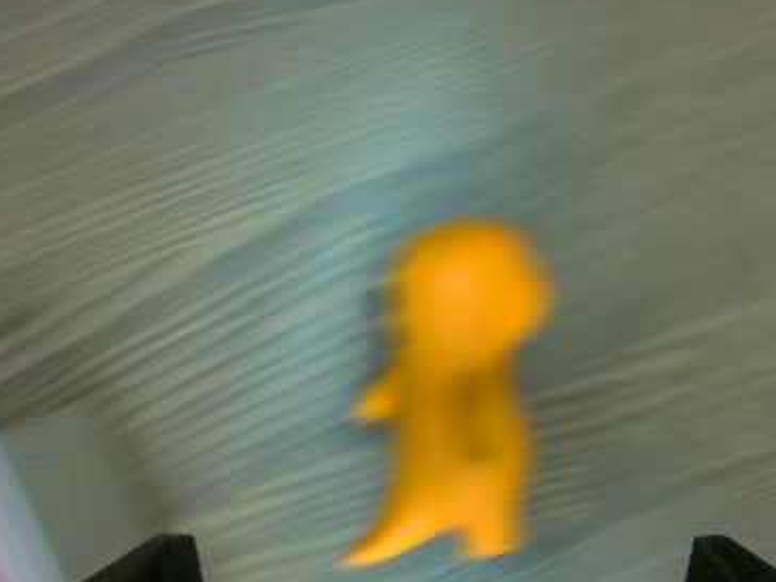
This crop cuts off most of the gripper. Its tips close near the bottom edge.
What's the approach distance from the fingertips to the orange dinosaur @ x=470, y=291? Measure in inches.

7.5 in ahead.

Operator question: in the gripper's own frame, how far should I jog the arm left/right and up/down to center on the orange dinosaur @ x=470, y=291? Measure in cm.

It's 1.6 cm to the right and 3.5 cm down.

